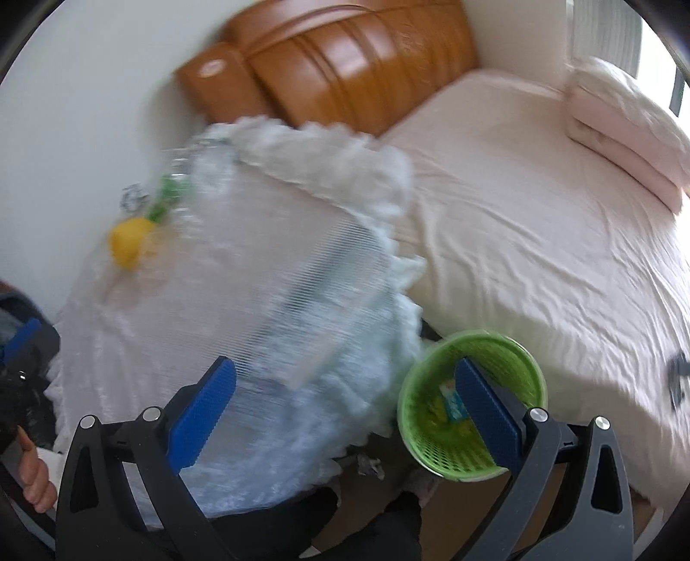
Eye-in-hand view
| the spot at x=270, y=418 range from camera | 9.9 in |
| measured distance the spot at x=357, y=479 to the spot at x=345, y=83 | 51.2 in |
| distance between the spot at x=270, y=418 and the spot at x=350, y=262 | 7.2 in |
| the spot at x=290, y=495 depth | 18.3 in |
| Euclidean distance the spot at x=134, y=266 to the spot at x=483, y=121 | 42.3 in |
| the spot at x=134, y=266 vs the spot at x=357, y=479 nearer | the spot at x=134, y=266 |
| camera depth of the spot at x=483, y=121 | 29.1 in |
